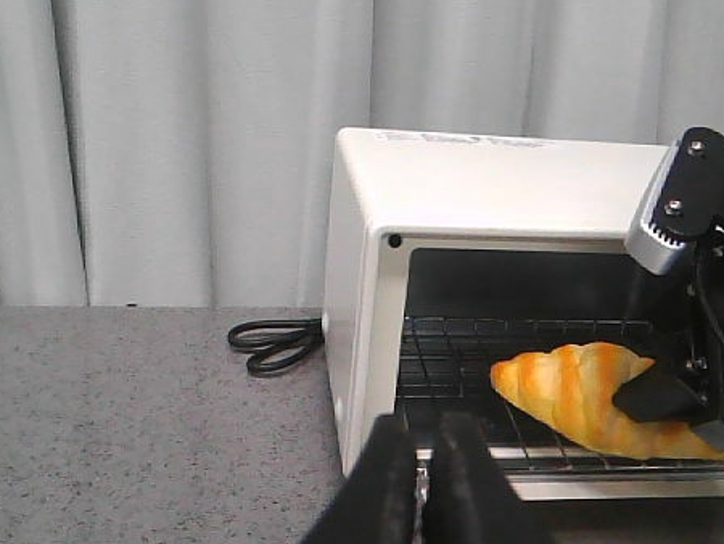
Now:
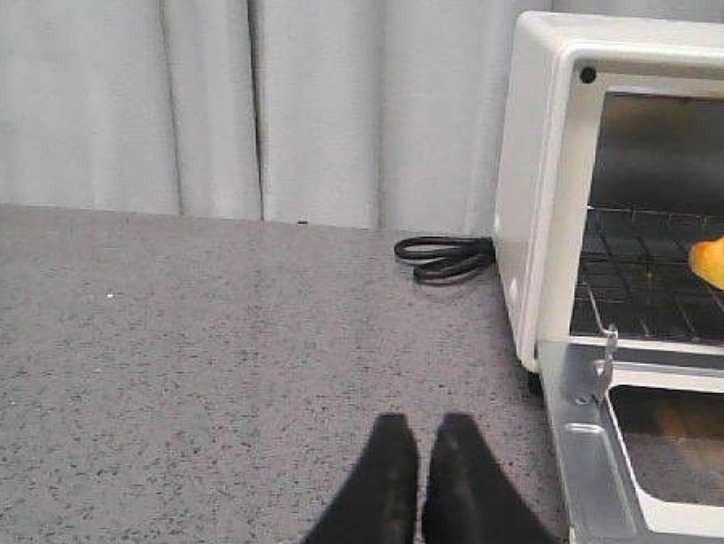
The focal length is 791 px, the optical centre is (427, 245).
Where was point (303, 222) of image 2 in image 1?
[132, 305]
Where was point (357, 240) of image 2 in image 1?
[190, 324]
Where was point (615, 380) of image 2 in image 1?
hidden
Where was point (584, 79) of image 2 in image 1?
[392, 244]
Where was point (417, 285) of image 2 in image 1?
[251, 378]
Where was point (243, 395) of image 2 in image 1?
[79, 537]
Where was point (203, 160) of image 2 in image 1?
[21, 249]
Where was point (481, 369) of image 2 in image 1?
[313, 476]
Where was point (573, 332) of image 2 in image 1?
hidden
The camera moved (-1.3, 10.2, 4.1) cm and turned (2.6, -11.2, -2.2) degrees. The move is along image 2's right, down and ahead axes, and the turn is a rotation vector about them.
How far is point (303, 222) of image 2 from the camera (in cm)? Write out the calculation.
In image 1: (132, 305)
Lens distortion: small
With the camera's turn undone = (132, 305) rotated by (-2.6, 11.2, 2.2) degrees = (295, 329)
Parallax in y = 329 − 222 = 107 px
Pixels from centre = 329 − 245 = 84 px
Depth = (focal length × move down − pixels from centre × move ahead) ÷ parallax = (791 × 10.2 − 84 × 4.1) ÷ 107 = (8068.2 − 344.4) ÷ 107 = 7723.8 ÷ 107 = 72.2 cm
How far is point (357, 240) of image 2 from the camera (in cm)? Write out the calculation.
In image 1: (190, 324)
Lens distortion: small
With the camera's turn undone = (190, 324) rotated by (-2.6, 11.2, 2.2) degrees = (347, 351)
Parallax in y = 351 − 240 = 111 px
Pixels from centre = 351 − 245 = 106 px
Depth = (focal length × move down − pixels from centre × move ahead) ÷ parallax = (791 × 10.2 − 106 × 4.1) ÷ 111 = (8068.2 − 434.6) ÷ 111 = 7633.6 ÷ 111 = 68.8 cm
